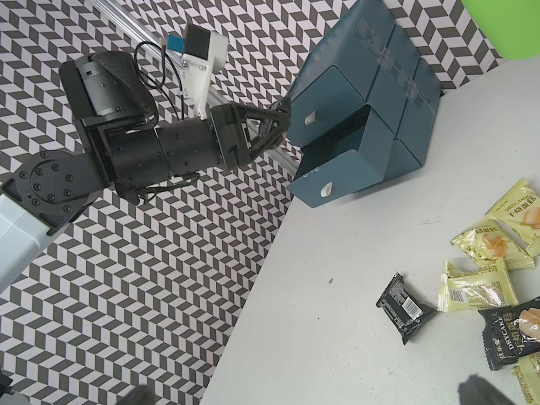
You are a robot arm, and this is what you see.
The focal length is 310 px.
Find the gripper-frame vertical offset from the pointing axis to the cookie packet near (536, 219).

down by 2.1 inches

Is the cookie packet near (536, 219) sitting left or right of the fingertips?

right

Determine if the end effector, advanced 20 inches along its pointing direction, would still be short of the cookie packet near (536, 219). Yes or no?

no

